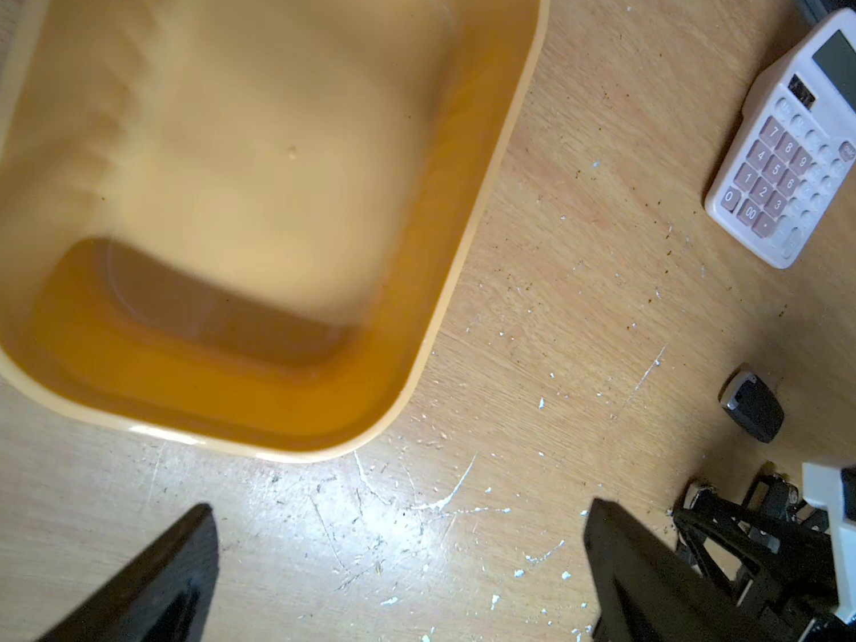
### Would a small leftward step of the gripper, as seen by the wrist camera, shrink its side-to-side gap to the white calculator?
no

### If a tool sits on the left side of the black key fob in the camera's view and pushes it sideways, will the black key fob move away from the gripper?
yes

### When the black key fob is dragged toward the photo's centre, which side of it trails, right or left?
right

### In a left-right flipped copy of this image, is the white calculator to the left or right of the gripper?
left

